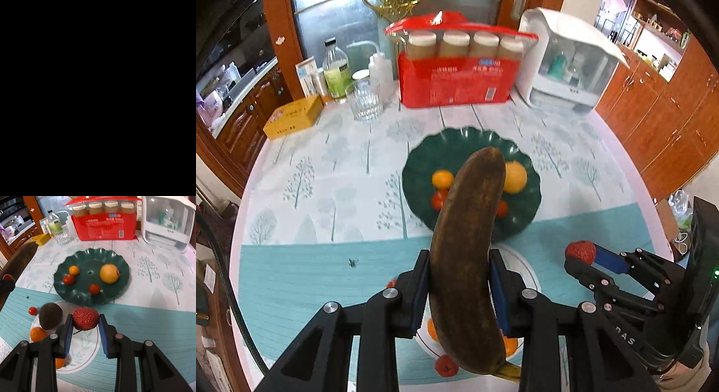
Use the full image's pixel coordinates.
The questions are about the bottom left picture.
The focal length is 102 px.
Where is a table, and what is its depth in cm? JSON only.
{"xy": [160, 317], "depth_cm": 20.5}
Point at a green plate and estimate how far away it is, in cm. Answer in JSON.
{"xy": [69, 296], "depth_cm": 28.2}
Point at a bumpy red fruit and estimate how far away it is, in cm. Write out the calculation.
Location: (85, 320)
Endpoints: (72, 318), (99, 319)
Size in pixels = sqrt((99 - 72)**2 + (319 - 318)**2) = 27 px
Actual size ~ 2.9 cm
Distance = focal length * actual size / size in pixels = 102 * 2.9 / 27 = 11.0 cm
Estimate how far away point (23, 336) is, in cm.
24.8
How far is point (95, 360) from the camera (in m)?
0.188
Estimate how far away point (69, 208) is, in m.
0.328
